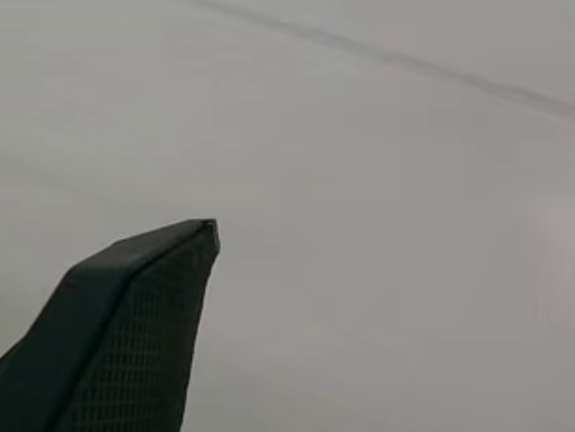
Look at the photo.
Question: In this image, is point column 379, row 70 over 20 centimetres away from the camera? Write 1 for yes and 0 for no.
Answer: 1

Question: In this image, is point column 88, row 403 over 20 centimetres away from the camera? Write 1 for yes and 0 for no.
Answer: 0

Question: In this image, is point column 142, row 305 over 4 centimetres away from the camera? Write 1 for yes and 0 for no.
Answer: 1

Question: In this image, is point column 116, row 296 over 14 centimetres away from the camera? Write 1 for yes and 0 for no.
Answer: 0

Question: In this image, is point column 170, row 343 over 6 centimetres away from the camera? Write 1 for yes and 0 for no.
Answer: 1

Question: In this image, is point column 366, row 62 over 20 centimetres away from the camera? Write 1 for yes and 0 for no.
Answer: 1

